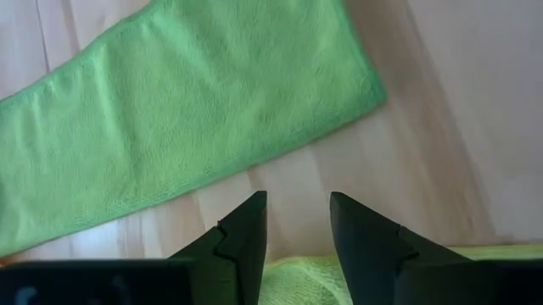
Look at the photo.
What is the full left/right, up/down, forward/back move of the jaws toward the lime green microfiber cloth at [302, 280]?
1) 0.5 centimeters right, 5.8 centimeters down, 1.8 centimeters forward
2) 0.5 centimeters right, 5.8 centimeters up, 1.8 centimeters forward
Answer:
1) 0.5 centimeters right, 5.8 centimeters down, 1.8 centimeters forward
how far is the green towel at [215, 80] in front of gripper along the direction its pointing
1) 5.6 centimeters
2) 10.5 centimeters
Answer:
2) 10.5 centimeters
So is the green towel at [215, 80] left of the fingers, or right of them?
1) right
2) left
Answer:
2) left
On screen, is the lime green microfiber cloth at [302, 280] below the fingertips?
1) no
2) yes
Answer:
2) yes
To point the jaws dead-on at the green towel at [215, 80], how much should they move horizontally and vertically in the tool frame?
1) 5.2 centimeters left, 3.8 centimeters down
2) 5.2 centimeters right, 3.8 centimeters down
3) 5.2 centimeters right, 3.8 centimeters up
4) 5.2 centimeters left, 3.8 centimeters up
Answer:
4) 5.2 centimeters left, 3.8 centimeters up
